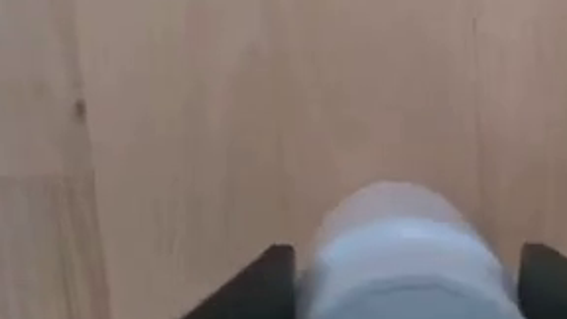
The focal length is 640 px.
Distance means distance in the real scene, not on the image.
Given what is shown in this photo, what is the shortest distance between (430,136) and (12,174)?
10.1 centimetres

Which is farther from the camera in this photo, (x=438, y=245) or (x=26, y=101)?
(x=26, y=101)

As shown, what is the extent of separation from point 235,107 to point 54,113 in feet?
0.145

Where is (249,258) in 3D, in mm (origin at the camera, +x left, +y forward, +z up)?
(8, 153, -24)

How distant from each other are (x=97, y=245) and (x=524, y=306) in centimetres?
10.6

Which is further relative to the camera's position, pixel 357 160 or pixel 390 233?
pixel 357 160

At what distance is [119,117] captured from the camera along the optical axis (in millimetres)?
155

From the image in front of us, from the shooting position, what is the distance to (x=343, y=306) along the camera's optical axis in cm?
8.0

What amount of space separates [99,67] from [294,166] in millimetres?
51

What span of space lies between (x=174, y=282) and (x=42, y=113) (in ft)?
0.169

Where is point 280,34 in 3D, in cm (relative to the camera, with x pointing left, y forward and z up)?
(0.0, 14.7, 2.8)

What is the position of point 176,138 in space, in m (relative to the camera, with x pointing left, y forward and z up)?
(0.025, 0.153, 0.005)

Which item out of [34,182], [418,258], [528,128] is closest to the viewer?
[418,258]

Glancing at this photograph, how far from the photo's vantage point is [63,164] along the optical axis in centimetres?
15.9

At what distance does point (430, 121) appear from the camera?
14.3cm

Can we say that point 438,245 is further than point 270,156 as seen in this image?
No

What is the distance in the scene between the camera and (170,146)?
154 millimetres

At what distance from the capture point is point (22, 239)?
16.3 cm

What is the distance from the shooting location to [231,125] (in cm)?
15.1

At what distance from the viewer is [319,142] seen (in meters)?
0.148

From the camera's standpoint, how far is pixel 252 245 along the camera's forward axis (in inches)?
6.02

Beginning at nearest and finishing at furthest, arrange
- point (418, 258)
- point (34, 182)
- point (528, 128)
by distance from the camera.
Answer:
1. point (418, 258)
2. point (528, 128)
3. point (34, 182)
